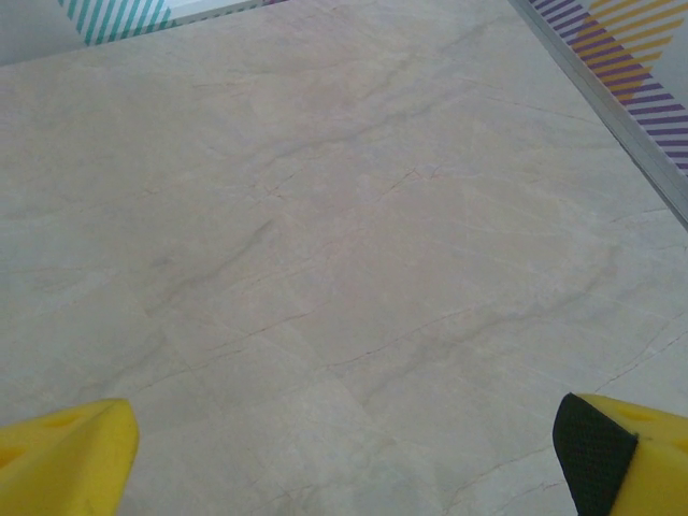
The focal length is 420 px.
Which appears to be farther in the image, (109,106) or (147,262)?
(109,106)

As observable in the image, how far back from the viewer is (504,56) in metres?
0.332

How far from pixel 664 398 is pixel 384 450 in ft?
0.460

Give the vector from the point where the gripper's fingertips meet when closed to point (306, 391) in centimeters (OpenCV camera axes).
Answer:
(-1.8, 3.4, 12.9)

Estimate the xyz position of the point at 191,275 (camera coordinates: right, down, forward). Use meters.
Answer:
(-0.091, 0.010, 0.262)

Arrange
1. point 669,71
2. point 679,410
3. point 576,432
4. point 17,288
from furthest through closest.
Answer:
point 669,71, point 17,288, point 679,410, point 576,432

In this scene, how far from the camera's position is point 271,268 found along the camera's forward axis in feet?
0.850

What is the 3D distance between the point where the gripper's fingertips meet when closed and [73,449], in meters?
0.052

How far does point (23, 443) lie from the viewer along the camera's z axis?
0.231ft

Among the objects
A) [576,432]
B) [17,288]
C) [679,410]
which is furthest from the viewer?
[17,288]

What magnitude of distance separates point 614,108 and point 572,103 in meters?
0.095

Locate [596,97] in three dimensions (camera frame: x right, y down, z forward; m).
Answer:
(0.206, -0.130, 0.336)

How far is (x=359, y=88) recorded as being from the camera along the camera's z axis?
1.079 ft

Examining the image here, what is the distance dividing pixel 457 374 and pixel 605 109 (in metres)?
0.255

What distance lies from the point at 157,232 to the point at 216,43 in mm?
198

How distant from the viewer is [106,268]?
0.270 meters

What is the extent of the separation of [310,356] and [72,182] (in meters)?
0.225

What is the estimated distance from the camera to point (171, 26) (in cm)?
40.6

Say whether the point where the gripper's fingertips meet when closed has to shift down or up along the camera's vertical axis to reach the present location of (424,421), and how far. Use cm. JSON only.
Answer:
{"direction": "down", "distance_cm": 4.6}

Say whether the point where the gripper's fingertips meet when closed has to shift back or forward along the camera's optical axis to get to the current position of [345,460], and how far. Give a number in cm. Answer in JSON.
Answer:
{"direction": "forward", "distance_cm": 11.2}

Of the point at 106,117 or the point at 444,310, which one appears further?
the point at 106,117

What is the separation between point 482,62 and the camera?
0.331m

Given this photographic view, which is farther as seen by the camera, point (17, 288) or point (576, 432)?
point (17, 288)

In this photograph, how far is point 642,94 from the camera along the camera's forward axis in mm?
340

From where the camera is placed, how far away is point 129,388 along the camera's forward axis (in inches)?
9.07

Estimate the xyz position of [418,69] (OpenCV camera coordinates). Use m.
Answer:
(0.063, -0.151, 0.334)

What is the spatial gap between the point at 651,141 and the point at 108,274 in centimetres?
41.8
